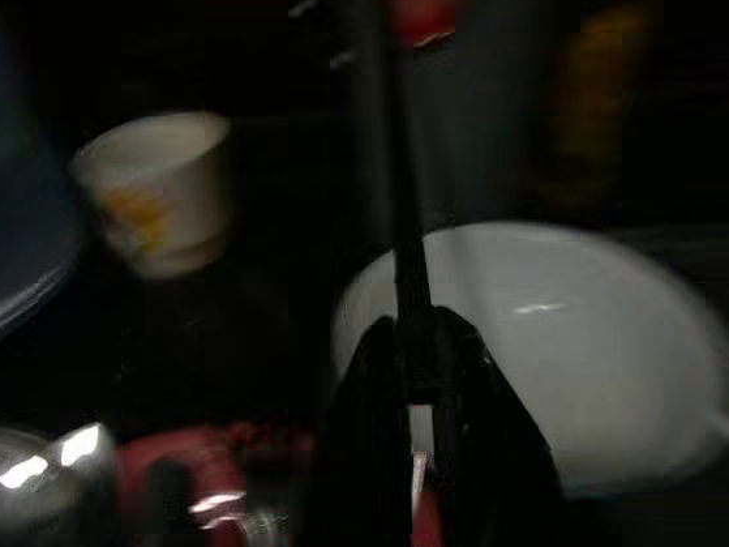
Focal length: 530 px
**Question:** Out of the surface at (378, 273) and the surface at (386, 394), which one is the farther away?
**Answer:** The surface at (378, 273).

**Question:** So how far away from us is the surface at (689, 357) in this picture? Round it.
**Answer:** 22 centimeters.

**Question:** i need the depth for the surface at (159, 170)
Round it.
**Answer:** 33 centimeters.

**Question:** Which object has the greater depth, the surface at (372, 428) or the surface at (523, 306)?
**Answer:** The surface at (523, 306).

**Question:** i need the depth for the surface at (159, 526)
Round it.
**Answer:** 20 centimeters.

